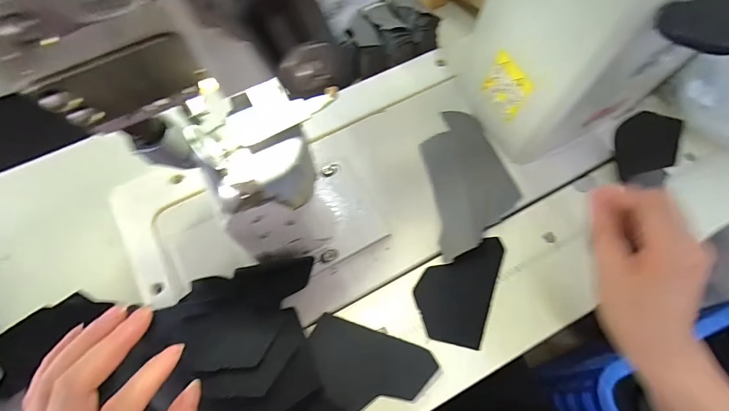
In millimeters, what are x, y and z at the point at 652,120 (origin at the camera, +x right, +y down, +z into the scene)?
(294, -86, 378)

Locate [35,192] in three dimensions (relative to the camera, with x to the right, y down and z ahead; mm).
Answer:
(-381, -15, 430)

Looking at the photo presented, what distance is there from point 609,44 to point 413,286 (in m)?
0.25

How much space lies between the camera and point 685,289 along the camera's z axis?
25.3 cm

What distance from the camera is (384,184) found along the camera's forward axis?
1.328 feet

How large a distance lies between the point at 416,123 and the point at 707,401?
0.33 meters

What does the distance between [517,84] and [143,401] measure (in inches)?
14.78

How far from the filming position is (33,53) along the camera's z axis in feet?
0.29

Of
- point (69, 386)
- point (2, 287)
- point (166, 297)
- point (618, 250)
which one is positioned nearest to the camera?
point (69, 386)

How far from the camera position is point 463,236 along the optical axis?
14.64 inches

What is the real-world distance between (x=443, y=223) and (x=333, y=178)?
0.410 feet

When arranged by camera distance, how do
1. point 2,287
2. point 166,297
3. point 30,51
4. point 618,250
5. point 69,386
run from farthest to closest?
point 2,287 → point 166,297 → point 618,250 → point 69,386 → point 30,51

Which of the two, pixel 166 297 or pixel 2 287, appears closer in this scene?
pixel 166 297

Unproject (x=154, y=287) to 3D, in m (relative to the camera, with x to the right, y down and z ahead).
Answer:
(-0.206, 0.080, 0.364)

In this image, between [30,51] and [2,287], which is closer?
[30,51]

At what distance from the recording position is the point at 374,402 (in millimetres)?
323

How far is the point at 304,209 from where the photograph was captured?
1.225 ft

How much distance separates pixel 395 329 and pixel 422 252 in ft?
0.26

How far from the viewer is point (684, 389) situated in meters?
0.25

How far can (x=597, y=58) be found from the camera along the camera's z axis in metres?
0.27

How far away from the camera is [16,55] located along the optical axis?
0.09 meters

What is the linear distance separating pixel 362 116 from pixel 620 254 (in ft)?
0.93

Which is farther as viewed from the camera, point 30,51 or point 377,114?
point 377,114
